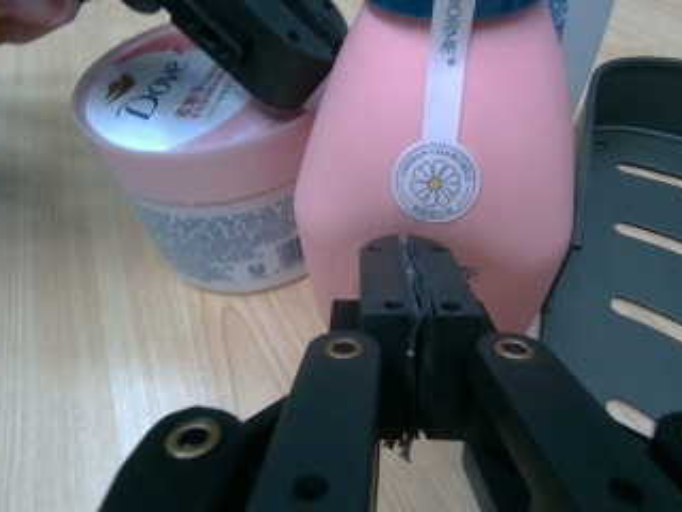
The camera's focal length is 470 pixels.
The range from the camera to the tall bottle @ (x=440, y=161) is 9.2 centimetres.
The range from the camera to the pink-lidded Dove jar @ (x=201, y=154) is 13.2 centimetres.
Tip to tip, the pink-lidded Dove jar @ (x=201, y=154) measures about 10.7 centimetres.
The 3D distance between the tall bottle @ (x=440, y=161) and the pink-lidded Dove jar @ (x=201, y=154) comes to 7.3 centimetres.
